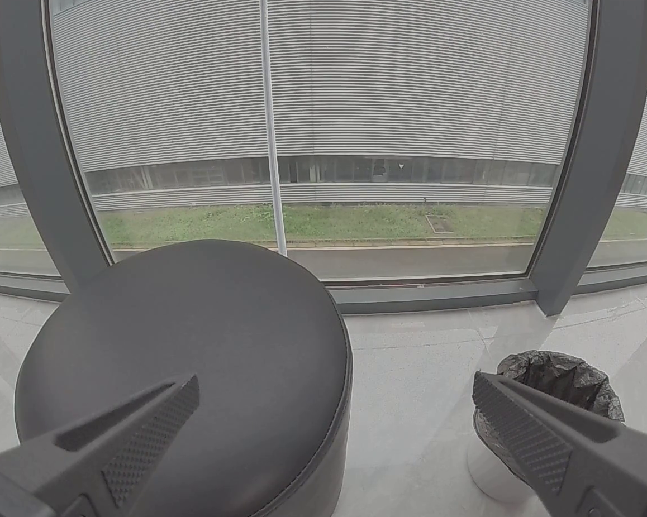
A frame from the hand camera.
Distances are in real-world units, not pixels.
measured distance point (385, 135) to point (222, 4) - 0.46 m
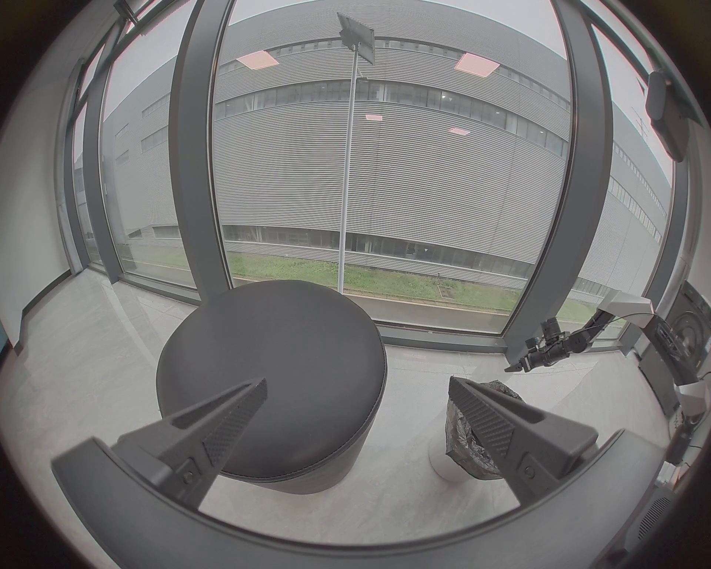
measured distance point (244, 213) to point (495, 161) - 0.91 m
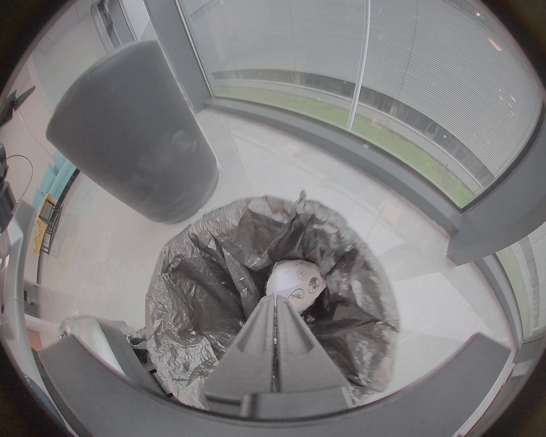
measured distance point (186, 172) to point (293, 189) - 0.29 m
